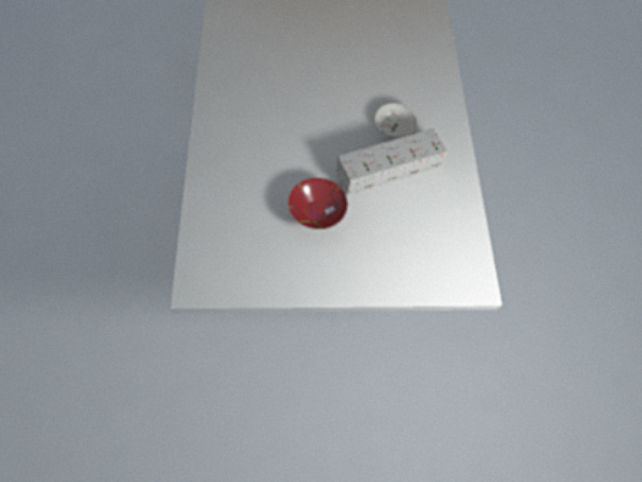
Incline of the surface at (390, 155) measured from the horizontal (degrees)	0°
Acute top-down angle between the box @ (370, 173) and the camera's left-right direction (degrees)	22°
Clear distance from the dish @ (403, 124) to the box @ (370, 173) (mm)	21 millimeters
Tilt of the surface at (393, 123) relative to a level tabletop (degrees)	1°
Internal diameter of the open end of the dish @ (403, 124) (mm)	93 millimeters
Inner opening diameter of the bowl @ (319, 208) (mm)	119 millimeters
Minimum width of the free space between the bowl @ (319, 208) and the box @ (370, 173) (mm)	14 millimeters
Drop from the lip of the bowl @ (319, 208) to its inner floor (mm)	32 millimeters
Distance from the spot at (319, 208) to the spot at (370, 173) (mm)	127 millimeters
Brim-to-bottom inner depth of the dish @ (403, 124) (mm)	20 millimeters
